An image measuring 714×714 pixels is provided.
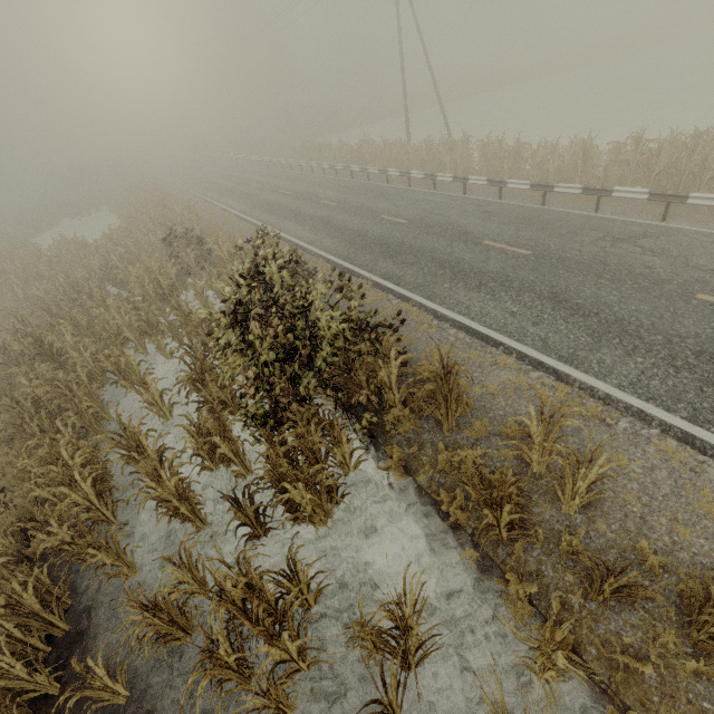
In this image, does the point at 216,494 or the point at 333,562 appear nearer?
the point at 333,562

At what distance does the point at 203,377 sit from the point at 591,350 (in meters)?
8.30

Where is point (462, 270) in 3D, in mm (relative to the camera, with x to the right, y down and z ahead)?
(3218, -2639, 10898)

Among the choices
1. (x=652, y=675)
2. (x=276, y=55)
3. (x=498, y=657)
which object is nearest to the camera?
(x=652, y=675)

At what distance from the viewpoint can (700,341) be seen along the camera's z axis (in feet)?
22.4

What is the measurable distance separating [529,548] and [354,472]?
312 centimetres

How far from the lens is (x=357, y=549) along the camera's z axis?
19.3ft

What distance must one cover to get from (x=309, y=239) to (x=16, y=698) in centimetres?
1526

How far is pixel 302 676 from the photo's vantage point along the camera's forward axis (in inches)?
185

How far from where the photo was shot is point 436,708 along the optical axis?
4.24 meters

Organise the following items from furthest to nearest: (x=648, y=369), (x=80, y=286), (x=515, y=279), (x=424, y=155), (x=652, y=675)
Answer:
(x=424, y=155)
(x=80, y=286)
(x=515, y=279)
(x=648, y=369)
(x=652, y=675)

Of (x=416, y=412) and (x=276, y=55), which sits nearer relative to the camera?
(x=416, y=412)

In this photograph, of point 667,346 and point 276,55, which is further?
point 276,55

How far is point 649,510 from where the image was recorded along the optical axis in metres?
5.04

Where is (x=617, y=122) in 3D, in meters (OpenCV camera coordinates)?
(17.49, -15.77, 23.97)

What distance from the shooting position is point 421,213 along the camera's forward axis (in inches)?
607

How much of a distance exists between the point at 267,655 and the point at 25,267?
23.4 m

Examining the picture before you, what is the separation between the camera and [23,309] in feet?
55.0

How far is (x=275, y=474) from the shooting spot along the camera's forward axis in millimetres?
6316

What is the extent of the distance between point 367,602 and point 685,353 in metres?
7.23

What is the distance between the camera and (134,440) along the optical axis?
21.0 ft

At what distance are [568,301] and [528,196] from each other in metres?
8.71

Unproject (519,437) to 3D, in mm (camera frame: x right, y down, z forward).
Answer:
(2893, 1442, 6363)
